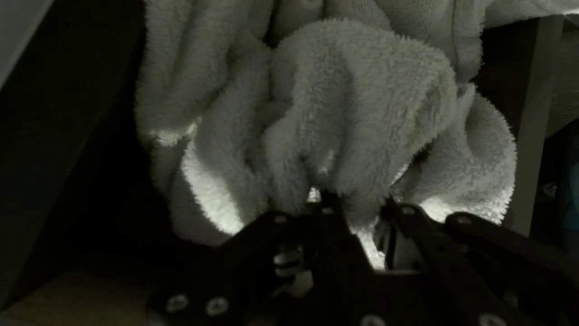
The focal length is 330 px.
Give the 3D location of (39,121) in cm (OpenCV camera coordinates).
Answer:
(-8.1, -1.3, 10.7)

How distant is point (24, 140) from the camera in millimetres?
105

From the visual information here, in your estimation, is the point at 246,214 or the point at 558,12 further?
the point at 558,12

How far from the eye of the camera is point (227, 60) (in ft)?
0.478

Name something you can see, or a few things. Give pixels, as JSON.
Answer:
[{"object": "white towel", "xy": [384, 104]}]

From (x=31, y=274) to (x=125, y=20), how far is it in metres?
0.091

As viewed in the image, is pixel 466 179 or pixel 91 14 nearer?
pixel 91 14

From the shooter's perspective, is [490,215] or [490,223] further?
[490,215]

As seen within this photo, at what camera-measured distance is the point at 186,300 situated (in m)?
0.083

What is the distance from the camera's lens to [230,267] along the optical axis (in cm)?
9.5

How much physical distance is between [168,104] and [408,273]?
0.356 feet

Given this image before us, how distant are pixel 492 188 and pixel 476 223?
0.106 feet

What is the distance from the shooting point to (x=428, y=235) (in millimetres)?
106

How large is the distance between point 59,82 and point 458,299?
13.3cm

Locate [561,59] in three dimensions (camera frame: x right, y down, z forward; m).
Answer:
(0.178, -0.068, 0.218)

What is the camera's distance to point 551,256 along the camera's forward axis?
0.100 m

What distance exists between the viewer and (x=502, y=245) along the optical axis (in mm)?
106

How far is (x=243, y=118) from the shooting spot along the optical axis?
0.135m
